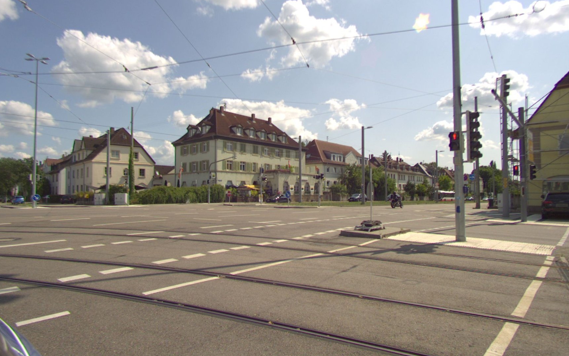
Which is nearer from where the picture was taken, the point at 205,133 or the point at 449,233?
the point at 449,233

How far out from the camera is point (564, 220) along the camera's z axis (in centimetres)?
1852

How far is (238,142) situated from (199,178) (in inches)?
342

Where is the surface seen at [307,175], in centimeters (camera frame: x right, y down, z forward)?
(420, -55, 6100)

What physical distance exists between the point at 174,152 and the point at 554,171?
54.0m

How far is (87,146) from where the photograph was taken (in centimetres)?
5990

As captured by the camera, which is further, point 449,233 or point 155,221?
point 155,221

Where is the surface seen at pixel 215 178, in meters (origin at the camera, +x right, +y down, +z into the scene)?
(-10.81, -0.03, 51.51)

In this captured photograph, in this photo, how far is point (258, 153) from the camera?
58.3m

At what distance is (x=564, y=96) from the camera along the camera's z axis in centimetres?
2366

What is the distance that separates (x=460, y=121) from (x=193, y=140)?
50611mm

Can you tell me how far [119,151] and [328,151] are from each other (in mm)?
45480

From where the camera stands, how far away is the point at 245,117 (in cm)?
6480

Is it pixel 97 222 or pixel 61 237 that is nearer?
pixel 61 237

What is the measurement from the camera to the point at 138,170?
60663mm

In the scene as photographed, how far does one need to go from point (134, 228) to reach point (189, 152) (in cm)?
4651

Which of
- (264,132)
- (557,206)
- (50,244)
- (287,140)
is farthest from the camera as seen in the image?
(287,140)

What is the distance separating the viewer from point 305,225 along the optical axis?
13.6 metres

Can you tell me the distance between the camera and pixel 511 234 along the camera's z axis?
12025 millimetres

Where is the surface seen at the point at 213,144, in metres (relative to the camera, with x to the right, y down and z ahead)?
(-11.28, -5.13, 52.23)

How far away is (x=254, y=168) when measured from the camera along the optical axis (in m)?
57.7

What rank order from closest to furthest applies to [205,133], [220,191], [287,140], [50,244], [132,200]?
1. [50,244]
2. [132,200]
3. [220,191]
4. [205,133]
5. [287,140]

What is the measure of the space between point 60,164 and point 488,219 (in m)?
89.0
